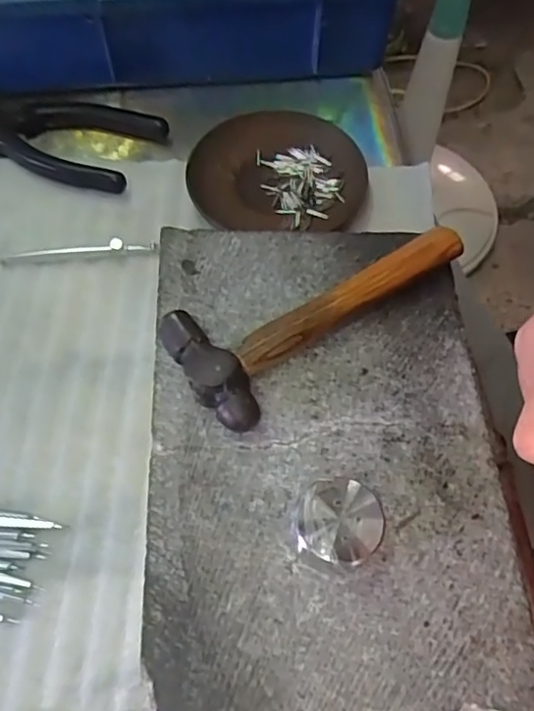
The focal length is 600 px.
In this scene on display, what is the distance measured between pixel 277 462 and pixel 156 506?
0.055 metres

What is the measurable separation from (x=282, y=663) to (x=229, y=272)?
0.604ft

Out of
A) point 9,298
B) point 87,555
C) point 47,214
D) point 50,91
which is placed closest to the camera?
point 87,555

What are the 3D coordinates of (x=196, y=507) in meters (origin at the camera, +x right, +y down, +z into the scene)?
(-0.029, 0.064, 0.249)

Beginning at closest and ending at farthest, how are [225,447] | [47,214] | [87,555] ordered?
1. [225,447]
2. [87,555]
3. [47,214]

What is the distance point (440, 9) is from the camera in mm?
828

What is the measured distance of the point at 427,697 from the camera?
21.6 centimetres

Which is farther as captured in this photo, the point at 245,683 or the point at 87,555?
the point at 87,555

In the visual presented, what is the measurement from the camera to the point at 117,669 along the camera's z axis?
0.266 metres

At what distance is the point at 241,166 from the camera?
1.363ft

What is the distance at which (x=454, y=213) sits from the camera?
1082 mm

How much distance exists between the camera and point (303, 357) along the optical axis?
28.6cm

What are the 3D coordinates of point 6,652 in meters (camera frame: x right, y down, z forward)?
(-0.120, 0.137, 0.268)

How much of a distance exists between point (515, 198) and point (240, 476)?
1.102 meters

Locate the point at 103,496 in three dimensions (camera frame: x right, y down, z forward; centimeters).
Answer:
(-8.5, 7.3, 30.6)

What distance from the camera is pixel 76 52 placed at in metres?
0.435

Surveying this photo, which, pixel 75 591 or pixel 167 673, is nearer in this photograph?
pixel 167 673

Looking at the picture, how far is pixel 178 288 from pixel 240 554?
0.136 m

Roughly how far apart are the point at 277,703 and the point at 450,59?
89.7cm

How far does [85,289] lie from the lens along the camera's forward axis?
1.231ft

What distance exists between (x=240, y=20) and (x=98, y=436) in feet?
0.975

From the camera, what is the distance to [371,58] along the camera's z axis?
1.529 feet

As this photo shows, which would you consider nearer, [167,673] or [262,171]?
[167,673]
